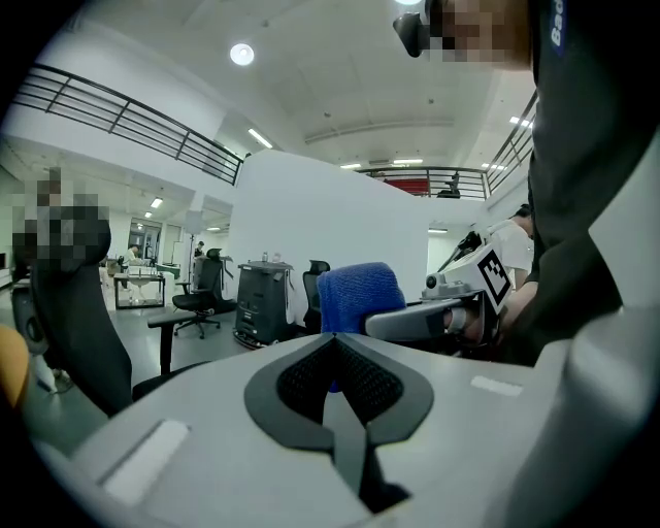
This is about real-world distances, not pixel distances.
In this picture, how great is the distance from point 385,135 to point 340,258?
17.175 ft

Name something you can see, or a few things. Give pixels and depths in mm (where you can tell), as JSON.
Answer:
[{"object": "blue cloth", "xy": [357, 296], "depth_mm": 144}, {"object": "armrest", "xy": [185, 318]}]

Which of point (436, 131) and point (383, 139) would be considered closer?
point (436, 131)

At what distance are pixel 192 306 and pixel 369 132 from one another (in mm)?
6604

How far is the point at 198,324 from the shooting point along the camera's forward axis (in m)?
1.677

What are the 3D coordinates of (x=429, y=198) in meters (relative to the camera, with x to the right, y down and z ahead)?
(2.140, -1.347, 3.000)

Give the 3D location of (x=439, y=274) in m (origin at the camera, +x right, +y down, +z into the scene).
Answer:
(0.147, 0.021, 0.190)

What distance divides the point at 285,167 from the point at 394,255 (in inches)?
102.51

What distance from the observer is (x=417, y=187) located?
10.664 feet

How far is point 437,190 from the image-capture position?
3.176 m

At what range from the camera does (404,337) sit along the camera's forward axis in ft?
0.403

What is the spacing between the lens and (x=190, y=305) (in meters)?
1.526

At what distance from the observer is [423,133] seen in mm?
3929

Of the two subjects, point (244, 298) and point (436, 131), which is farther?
point (436, 131)

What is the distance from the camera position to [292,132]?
483.0 centimetres

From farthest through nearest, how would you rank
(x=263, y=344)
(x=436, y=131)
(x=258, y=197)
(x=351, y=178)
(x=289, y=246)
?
(x=436, y=131) > (x=258, y=197) > (x=289, y=246) > (x=351, y=178) > (x=263, y=344)

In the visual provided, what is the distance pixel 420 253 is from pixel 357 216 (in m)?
0.968

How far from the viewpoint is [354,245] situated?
2.106 m
